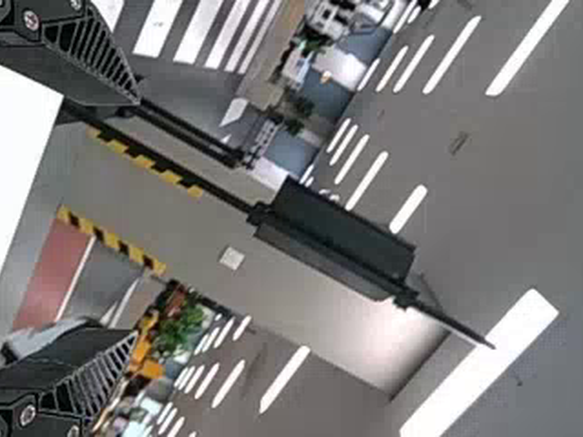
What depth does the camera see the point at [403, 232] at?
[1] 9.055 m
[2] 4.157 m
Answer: 2
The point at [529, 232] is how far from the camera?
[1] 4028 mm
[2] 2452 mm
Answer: 2
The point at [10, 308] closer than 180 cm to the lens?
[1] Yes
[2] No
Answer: 2
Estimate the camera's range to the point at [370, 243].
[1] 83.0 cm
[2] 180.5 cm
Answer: 2
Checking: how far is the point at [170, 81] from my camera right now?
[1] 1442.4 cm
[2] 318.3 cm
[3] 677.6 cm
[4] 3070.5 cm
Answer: 2
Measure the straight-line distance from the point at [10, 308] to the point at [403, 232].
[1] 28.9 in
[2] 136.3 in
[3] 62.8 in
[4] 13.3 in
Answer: 2
